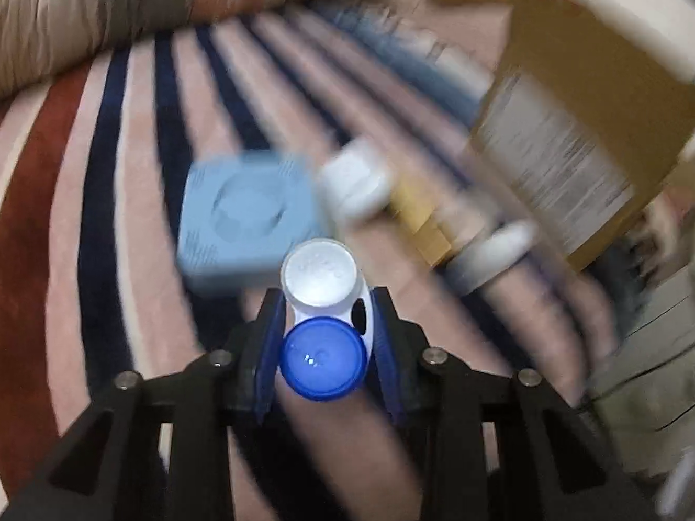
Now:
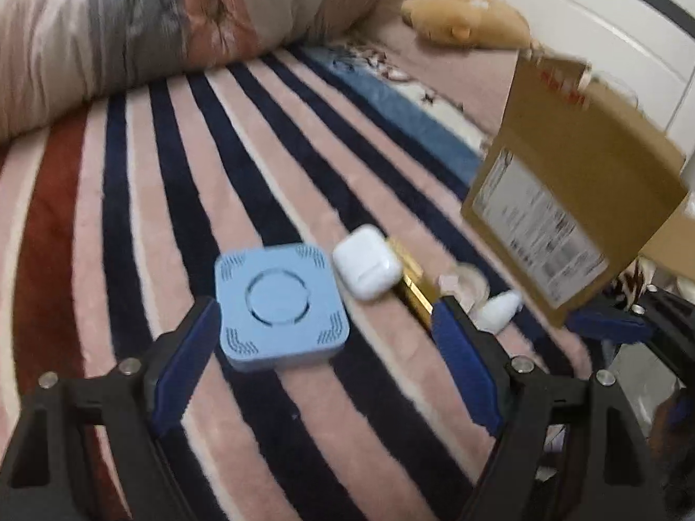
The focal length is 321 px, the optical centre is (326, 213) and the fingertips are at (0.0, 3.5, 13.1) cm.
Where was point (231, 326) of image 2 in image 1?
[192, 231]
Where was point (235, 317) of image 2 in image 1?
[198, 222]
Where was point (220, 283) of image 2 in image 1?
[189, 188]
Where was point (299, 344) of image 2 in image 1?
[266, 255]
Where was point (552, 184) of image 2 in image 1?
[564, 99]
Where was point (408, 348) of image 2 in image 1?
[401, 278]
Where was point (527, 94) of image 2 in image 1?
[527, 10]
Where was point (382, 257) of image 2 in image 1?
[370, 177]
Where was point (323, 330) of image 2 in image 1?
[294, 241]
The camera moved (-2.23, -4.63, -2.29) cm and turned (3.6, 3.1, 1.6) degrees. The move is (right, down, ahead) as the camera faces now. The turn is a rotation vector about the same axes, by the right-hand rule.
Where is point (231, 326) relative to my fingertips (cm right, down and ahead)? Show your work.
In image 1: (192, 231)
Lens distortion: too large to triangulate
Depth ≈ 17.9 cm
Right of the camera ≈ -5.8 cm
Down from the camera ≈ 6.8 cm
From the fingertips = (right, down, depth) − fingertips = (-5.8, 6.8, 17.9) − (0.0, 3.5, 13.1) = (-5.8, 3.3, 4.8) cm
Between the fingers? no
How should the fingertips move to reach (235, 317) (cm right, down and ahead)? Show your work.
In image 1: (198, 222)
Lens distortion: too large to triangulate
Depth ≈ 18.3 cm
Right of the camera ≈ -5.6 cm
Down from the camera ≈ 6.4 cm
From the fingertips = (right, down, depth) − fingertips = (-5.6, 6.4, 18.3) − (0.0, 3.5, 13.1) = (-5.6, 2.9, 5.2) cm
Between the fingers? no
